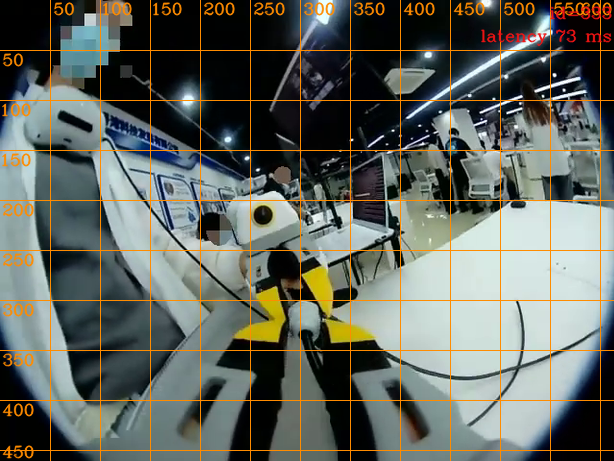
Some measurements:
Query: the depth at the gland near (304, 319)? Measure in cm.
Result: ~11.9 centimetres.
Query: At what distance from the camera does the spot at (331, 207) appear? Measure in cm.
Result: ~155.9 centimetres.
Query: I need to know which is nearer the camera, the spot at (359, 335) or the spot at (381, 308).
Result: The spot at (359, 335).
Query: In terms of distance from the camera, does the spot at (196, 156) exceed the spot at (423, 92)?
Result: Nope.
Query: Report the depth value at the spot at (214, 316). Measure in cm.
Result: ~25.9 centimetres.
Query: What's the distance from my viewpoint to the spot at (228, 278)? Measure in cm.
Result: ~33.3 centimetres.
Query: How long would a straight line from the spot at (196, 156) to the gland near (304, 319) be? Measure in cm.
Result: ~323.4 centimetres.
